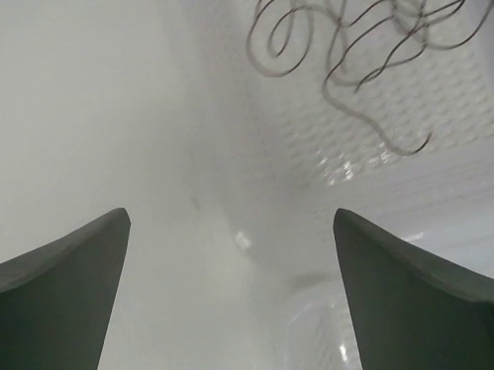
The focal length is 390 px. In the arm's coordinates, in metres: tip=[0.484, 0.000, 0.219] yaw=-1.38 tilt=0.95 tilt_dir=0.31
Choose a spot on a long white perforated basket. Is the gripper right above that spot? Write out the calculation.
Long white perforated basket: at (466, 199)
Spot straight below the gripper: (272, 204)
Error right in the picture ≈ 0.167 m
Error up in the picture ≈ 0.003 m
Picture right, in the arm's axes = (cos(yaw), sin(yaw)) = (cos(-1.38), sin(-1.38)) = (0.190, -0.982)
Picture up, in the arm's axes = (-sin(yaw), cos(yaw)) = (0.982, 0.190)
Move = error right × picture right + error up × picture up = 0.167 × (0.190, -0.982) + 0.003 × (0.982, 0.190) = (0.035, -0.163) m
Target = tip + move = (0.484, 0.000) + (0.035, -0.163) = (0.519, -0.163) m
Length of the move = √(0.035² + (-0.163)²) = 0.167 m
Lined up (within 0.02 m)? 0.167 ≥ 0.02, so no
